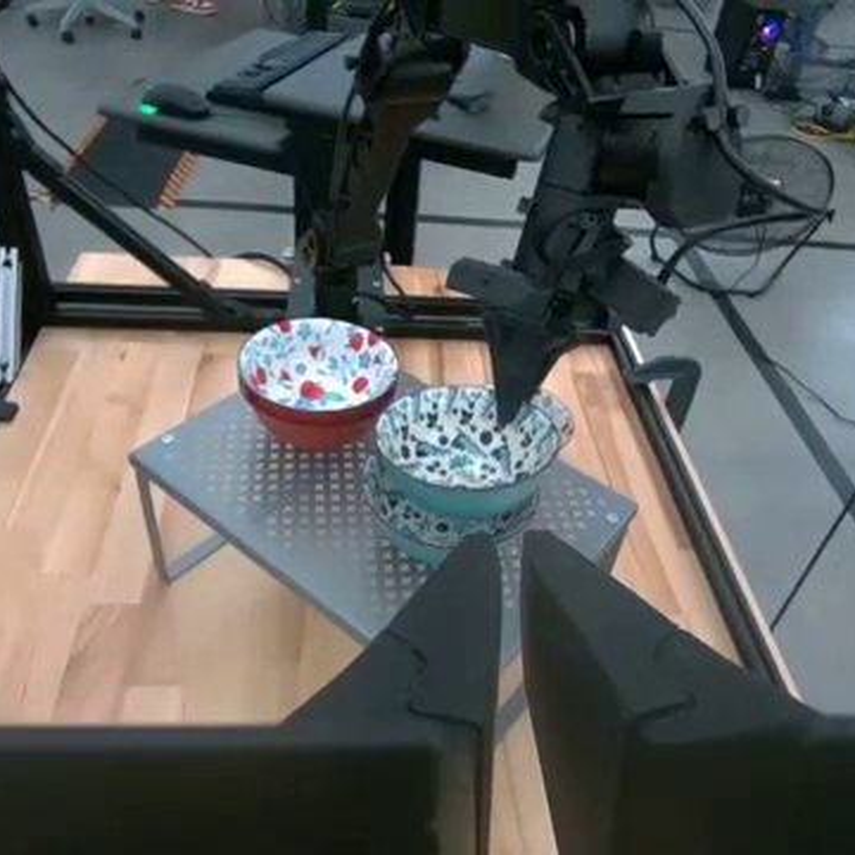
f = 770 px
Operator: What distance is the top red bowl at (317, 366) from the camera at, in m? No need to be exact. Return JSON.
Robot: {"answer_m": 0.59}
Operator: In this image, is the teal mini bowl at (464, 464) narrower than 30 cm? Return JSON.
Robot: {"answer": true}
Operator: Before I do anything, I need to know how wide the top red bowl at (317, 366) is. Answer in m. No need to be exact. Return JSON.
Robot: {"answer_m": 0.12}
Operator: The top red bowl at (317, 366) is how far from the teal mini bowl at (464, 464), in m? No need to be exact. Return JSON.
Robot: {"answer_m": 0.16}
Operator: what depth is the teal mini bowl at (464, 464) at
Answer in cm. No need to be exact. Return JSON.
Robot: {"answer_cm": 50}
